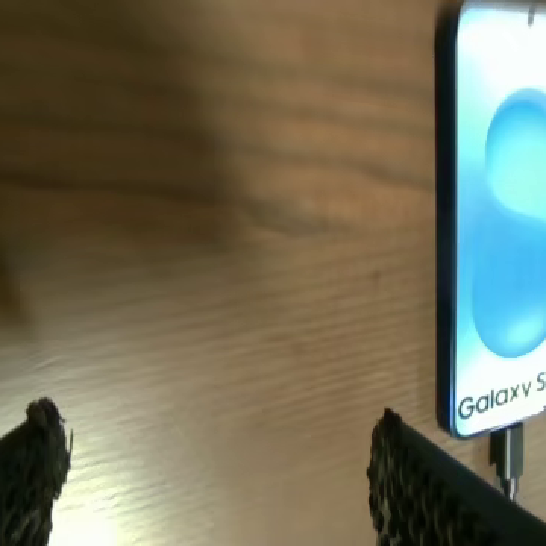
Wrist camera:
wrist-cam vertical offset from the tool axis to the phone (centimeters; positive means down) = -7
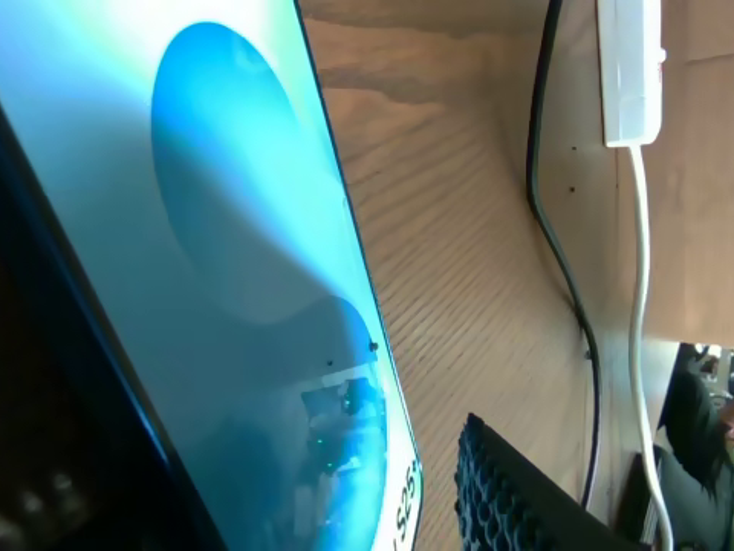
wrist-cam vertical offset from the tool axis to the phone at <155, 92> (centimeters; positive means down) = -6
